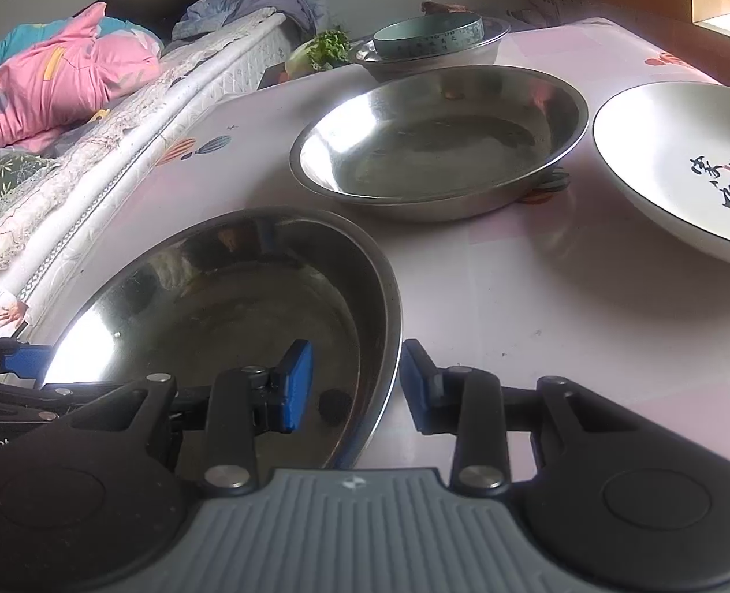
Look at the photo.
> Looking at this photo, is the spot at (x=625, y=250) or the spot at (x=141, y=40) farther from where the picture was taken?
The spot at (x=141, y=40)
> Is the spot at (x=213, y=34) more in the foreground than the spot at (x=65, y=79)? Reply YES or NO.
NO
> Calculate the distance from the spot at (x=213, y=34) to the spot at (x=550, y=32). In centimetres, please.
108.1cm
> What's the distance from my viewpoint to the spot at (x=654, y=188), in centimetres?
19.7cm
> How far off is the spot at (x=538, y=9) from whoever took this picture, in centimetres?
140.2cm
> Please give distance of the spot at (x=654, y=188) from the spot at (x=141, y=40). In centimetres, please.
126.7cm
